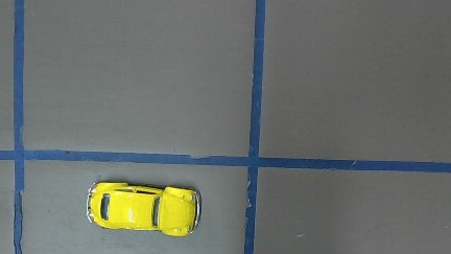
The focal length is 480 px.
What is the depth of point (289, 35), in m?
0.479
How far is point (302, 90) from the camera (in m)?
0.484
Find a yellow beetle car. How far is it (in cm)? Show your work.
Pixel: (169, 209)
Opposite edges: (86, 201), (199, 214)
Size in pixels = sqrt((199 - 86)**2 + (214 - 201)**2) = 114 px
True size ~ 11.4 cm
Depth = focal length * true size / size in pixels = 480 * 11.4 / 114 = 48.0 cm
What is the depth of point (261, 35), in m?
0.480
